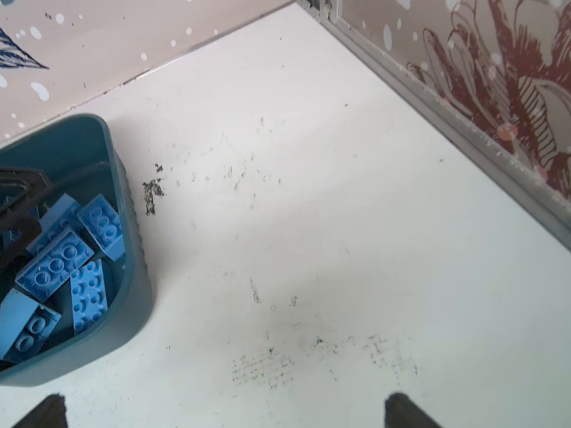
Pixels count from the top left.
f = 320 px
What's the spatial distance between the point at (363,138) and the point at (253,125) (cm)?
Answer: roughly 11.9 cm
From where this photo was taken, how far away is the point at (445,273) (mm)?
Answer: 269 mm or so.
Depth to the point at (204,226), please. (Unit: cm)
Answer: About 30.7 cm from the camera.
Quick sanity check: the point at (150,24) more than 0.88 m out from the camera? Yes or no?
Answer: No
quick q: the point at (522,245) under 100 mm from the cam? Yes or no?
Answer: No
